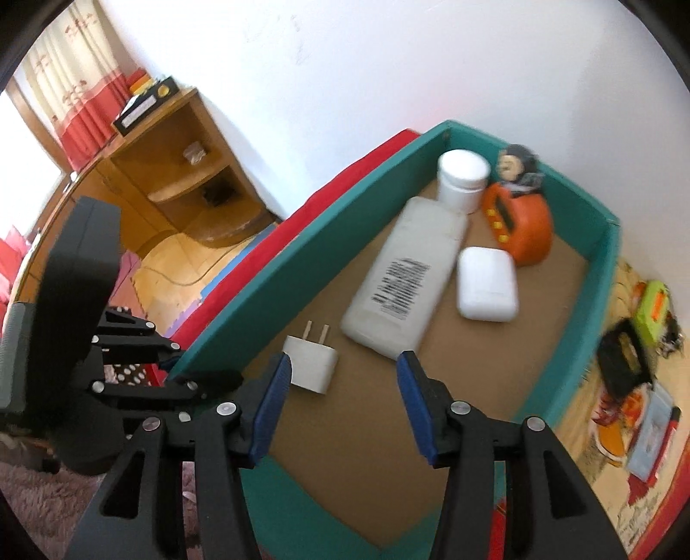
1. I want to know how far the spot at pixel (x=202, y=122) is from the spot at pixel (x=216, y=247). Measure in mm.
~860 mm
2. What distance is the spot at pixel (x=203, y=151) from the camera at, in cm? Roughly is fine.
It's 122 cm away.
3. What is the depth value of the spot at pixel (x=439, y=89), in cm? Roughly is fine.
Roughly 22 cm from the viewpoint.
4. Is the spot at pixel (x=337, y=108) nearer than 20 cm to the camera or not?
no
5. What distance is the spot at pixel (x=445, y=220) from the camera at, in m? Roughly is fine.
About 0.20 m.
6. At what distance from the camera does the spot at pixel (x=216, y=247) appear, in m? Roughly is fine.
I'd estimate 1.56 m.
